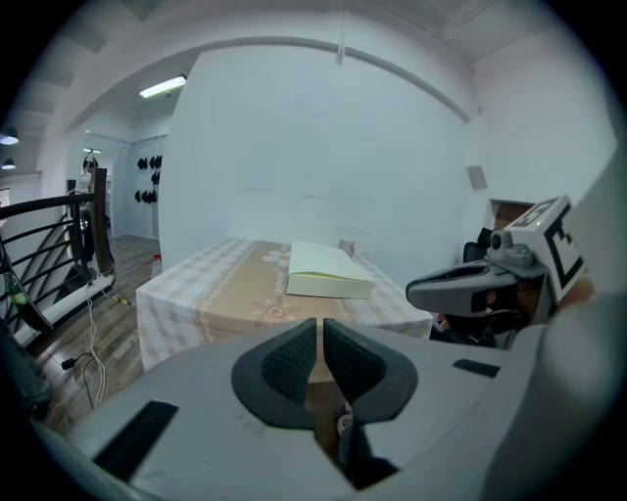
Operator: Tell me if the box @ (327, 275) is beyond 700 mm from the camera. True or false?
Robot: false
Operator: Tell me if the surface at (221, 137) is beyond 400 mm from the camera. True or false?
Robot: true
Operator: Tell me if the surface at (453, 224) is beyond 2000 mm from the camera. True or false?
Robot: false
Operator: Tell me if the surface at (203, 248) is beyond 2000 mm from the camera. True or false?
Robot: false
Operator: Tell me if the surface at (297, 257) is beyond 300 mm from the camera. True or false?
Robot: true
